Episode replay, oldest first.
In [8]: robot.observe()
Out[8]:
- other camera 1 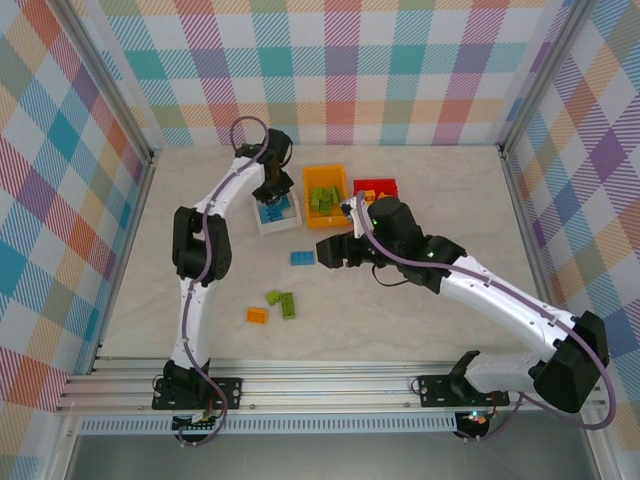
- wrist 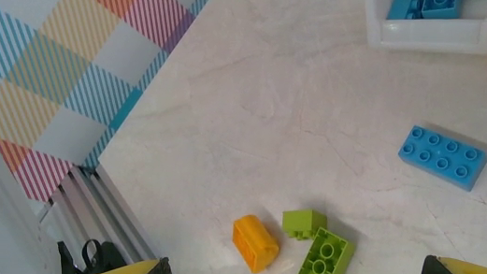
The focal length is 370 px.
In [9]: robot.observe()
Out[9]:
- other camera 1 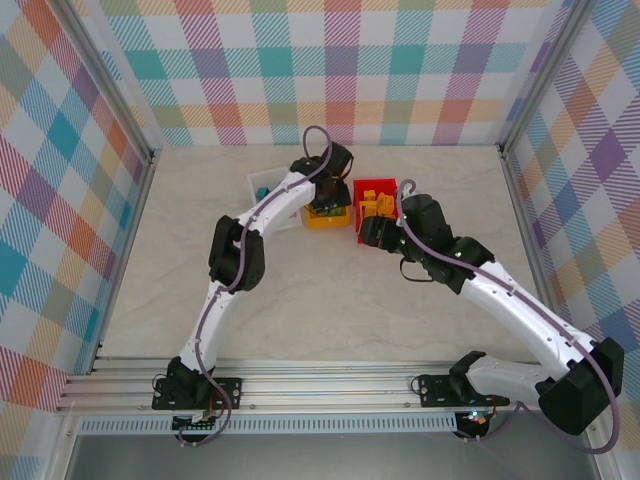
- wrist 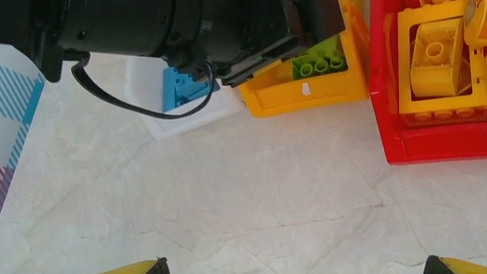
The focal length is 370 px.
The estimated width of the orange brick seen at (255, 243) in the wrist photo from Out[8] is 4.0 centimeters.
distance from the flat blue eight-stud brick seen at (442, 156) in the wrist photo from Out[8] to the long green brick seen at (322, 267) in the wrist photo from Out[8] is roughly 14.4 centimeters
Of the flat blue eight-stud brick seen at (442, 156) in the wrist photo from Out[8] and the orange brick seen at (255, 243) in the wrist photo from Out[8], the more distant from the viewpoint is the orange brick.
